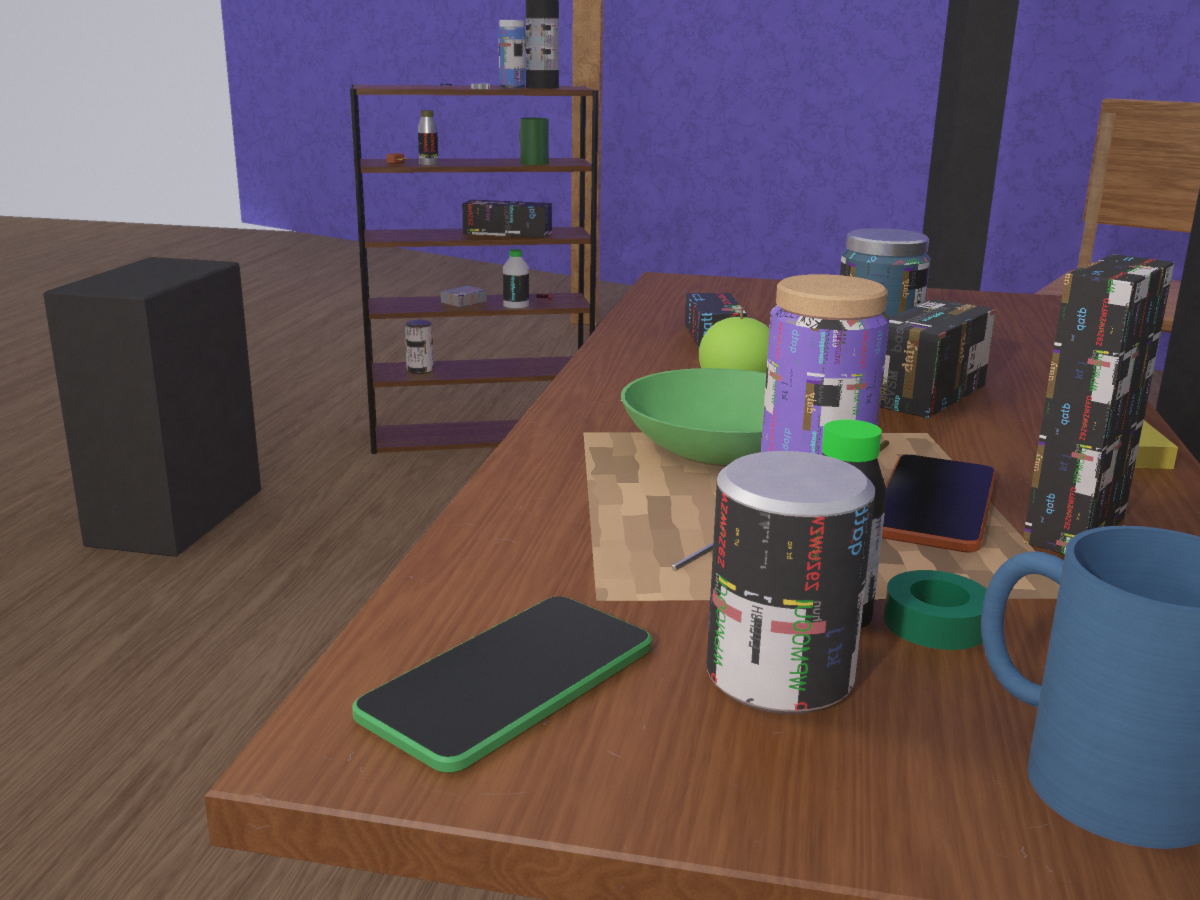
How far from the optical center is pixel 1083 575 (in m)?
0.449

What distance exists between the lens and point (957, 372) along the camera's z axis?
3.242 feet

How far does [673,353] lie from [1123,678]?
735 millimetres

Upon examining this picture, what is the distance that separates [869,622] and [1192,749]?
0.668 ft

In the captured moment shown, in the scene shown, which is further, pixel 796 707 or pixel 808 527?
pixel 796 707

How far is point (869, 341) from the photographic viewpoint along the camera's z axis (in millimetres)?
710

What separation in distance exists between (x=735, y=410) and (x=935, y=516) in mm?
227

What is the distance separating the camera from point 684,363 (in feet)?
3.630

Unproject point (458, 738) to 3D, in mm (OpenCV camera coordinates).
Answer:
(-63, 129, 507)

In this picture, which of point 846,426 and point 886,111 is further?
point 886,111

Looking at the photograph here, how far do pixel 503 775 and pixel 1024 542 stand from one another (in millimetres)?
400

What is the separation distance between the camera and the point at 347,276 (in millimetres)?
4678

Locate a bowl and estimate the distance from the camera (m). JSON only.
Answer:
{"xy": [700, 409], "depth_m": 0.931}

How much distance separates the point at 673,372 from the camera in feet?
3.063

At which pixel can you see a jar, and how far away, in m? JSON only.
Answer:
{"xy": [823, 358], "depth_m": 0.709}

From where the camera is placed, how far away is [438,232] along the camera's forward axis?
8.939ft

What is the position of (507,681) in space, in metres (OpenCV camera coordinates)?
(-0.045, 0.113, 0.552)

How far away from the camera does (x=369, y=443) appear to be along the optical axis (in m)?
2.833

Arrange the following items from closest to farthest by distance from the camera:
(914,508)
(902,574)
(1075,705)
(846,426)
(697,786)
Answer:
(1075,705)
(697,786)
(846,426)
(902,574)
(914,508)
